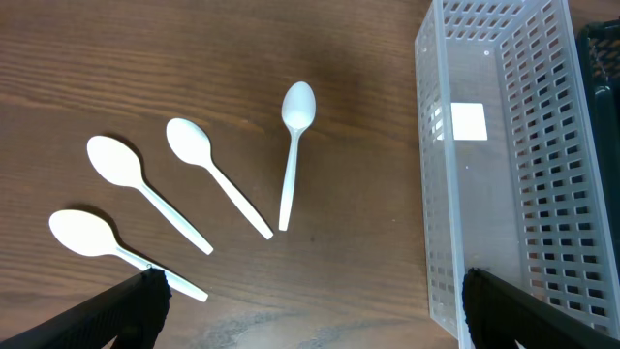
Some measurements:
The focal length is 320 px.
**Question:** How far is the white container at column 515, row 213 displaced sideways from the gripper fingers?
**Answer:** right by 22.3 centimeters

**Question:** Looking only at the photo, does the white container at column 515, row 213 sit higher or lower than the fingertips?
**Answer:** higher

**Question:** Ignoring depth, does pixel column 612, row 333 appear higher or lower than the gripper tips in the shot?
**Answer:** lower

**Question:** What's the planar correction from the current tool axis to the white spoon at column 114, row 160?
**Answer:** left by 20.5 centimeters, then down by 5.7 centimeters

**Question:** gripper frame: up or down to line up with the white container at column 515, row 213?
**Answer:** down

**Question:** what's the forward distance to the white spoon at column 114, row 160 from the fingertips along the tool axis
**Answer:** 22.7 centimeters

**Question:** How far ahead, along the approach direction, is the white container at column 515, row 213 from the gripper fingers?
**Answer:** 21.8 centimeters

